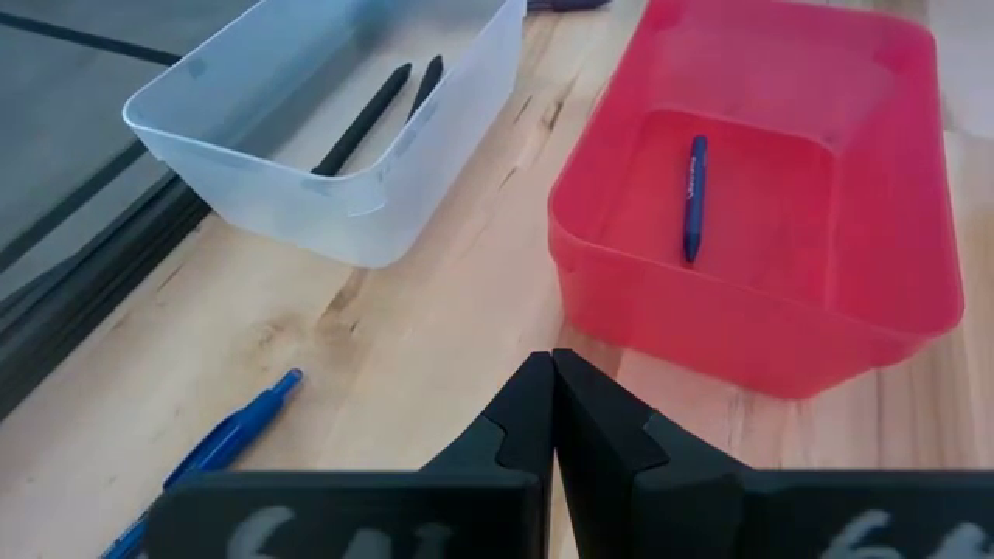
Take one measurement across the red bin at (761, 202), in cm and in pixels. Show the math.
True size ≈ 13.5 cm
Edges: (549, 199), (951, 199)
Size in the image = 951 − 549 = 402 px
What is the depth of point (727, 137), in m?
0.288
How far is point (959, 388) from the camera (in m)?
0.199
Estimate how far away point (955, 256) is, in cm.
15.3
